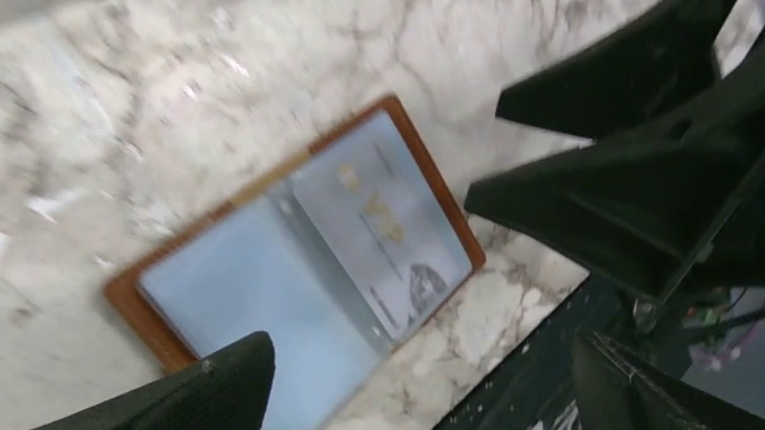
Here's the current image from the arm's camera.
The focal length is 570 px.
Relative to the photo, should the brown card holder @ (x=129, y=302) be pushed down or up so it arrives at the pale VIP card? up
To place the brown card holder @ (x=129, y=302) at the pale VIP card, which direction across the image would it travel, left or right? right
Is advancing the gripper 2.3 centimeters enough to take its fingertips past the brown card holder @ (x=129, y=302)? no
